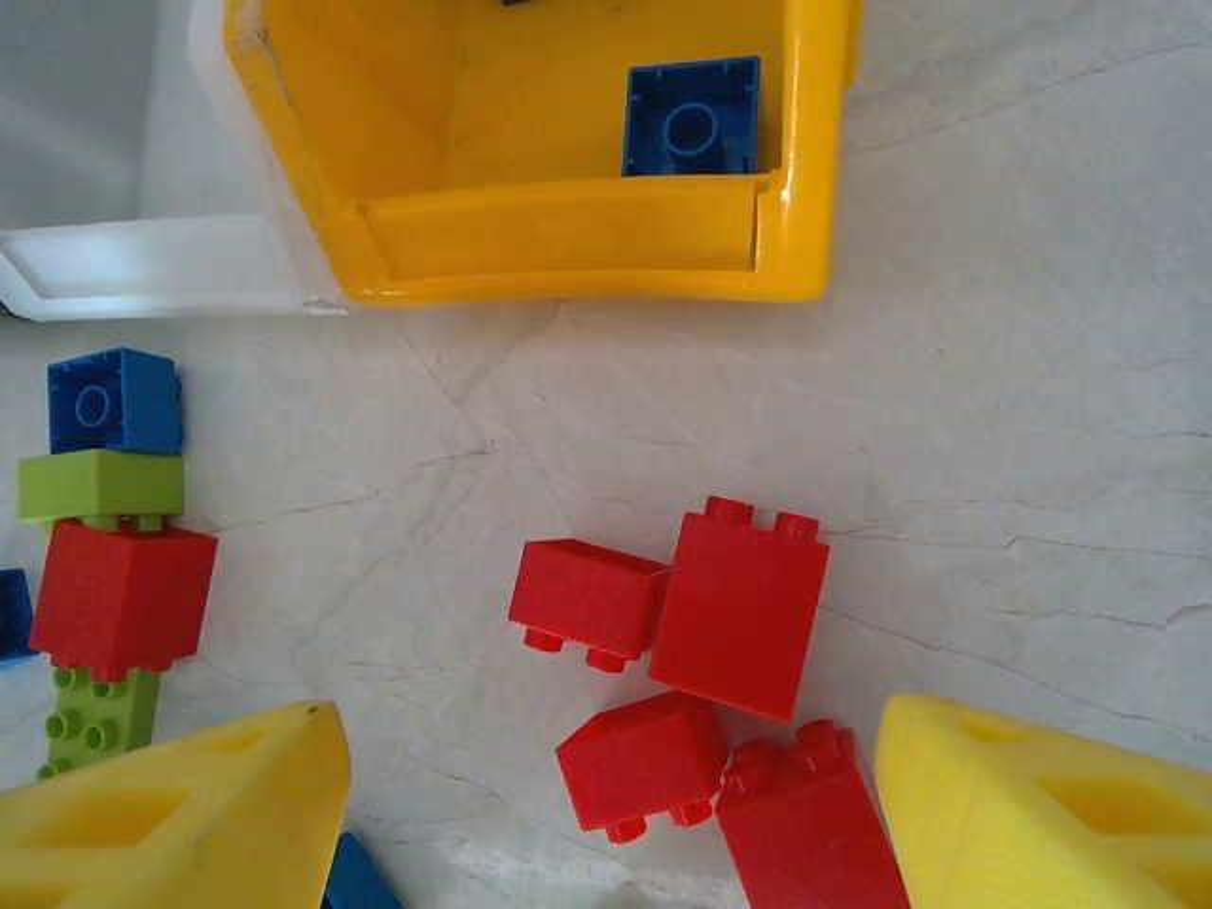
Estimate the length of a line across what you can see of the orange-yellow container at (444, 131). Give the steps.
True span: about 11.9 cm
Edges: (277, 152), (837, 152)
Span in the image = 837 - 277 = 560 px
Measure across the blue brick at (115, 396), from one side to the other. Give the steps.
True span: about 3.1 cm
Edges: (115, 349), (115, 449)
Span in the image = 449 - 349 = 100 px
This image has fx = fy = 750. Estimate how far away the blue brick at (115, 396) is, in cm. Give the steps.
Depth = focal length * true span / span in the image = 750 * 3.1 / 100 = 23.2 cm
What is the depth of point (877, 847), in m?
0.149
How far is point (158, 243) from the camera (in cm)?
20.0
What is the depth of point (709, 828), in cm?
18.7
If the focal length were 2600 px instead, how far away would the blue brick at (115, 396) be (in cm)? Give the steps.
Depth = focal length * true span / span in the image = 2600 * 3.1 / 100 = 80.6 cm
